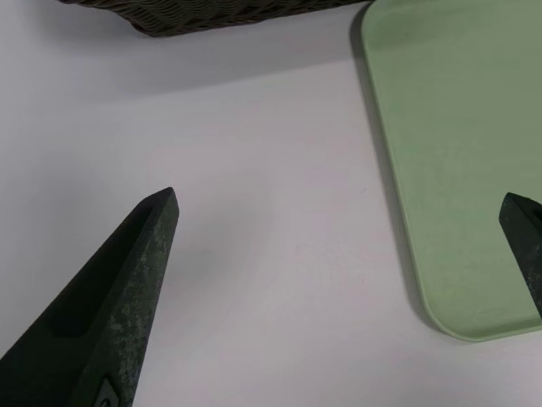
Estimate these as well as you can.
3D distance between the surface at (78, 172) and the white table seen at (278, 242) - 6 inches
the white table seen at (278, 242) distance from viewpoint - 12 inches
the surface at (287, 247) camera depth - 12 inches
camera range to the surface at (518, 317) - 11 inches
